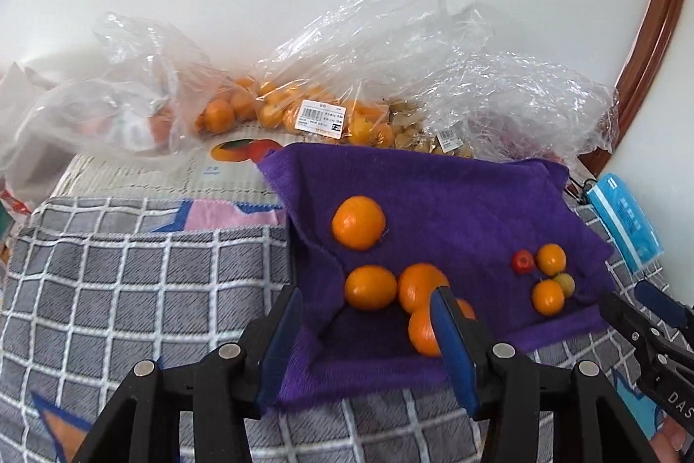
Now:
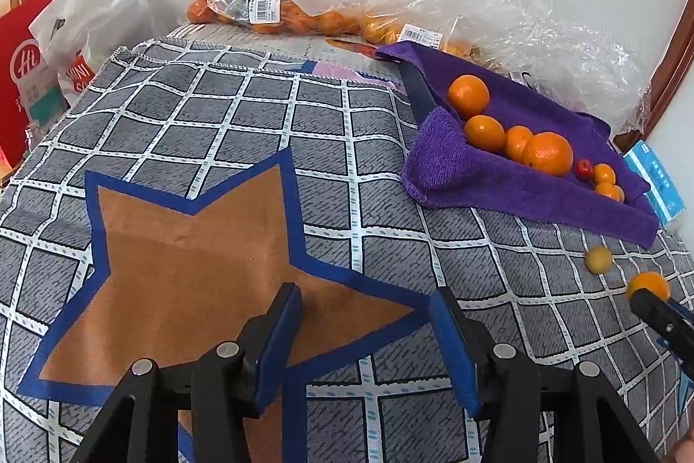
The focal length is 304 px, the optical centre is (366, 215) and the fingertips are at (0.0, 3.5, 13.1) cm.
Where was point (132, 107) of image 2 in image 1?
[41, 312]
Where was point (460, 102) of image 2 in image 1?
[345, 238]
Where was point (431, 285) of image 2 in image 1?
out of view
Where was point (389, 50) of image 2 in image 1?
[265, 171]
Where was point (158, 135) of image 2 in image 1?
[67, 343]
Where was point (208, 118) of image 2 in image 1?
[97, 321]
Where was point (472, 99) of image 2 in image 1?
[358, 234]
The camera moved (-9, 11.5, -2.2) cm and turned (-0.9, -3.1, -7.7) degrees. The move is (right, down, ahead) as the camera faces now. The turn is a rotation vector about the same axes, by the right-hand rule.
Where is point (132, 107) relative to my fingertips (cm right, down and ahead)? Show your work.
Same point in image 1: (41, 312)
Lens distortion: too large to triangulate
Estimated depth ≈ 15.8 cm
Right of the camera ≈ -16.7 cm
Down from the camera ≈ -7.7 cm
Offset = (right, down, depth) - fingertips = (-16.7, -7.7, 15.8) - (0.0, 3.5, 13.1) = (-16.7, -11.2, 2.7) cm
Would closing now pinch that exact spot? no
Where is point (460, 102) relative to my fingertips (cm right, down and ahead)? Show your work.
Same point in image 1: (345, 238)
Lens distortion: too large to triangulate
Estimated depth ≈ 24.9 cm
Right of the camera ≈ 8.5 cm
Down from the camera ≈ -10.2 cm
Offset = (right, down, depth) - fingertips = (8.5, -10.2, 24.9) - (0.0, 3.5, 13.1) = (8.5, -13.7, 11.8) cm
Would closing now pinch that exact spot? no
